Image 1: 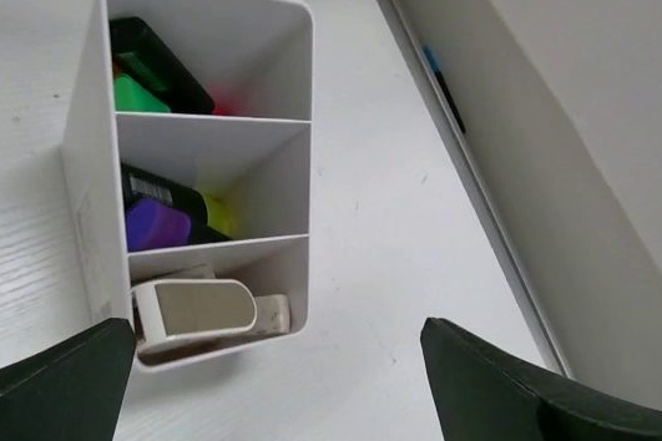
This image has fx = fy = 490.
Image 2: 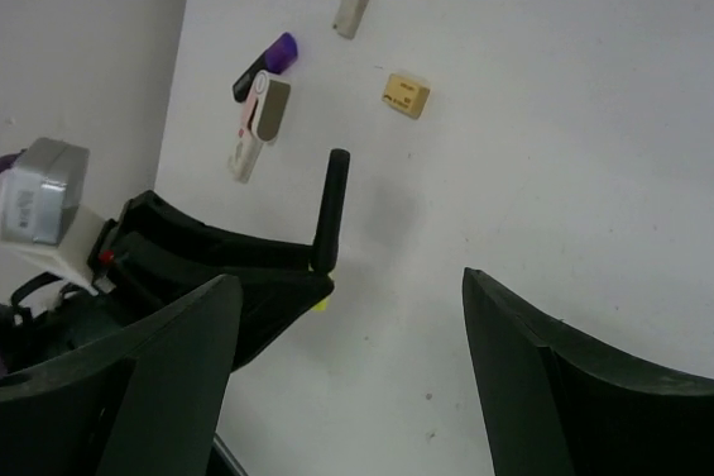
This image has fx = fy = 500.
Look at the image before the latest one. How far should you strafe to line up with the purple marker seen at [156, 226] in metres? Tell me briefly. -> Approximately 0.053 metres to the left.
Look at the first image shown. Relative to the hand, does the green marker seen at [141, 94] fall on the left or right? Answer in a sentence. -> I'm going with left.
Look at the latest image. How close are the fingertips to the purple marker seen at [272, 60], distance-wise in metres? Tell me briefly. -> roughly 0.381 metres
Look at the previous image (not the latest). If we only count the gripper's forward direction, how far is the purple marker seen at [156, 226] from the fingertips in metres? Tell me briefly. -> Something like 0.065 metres.
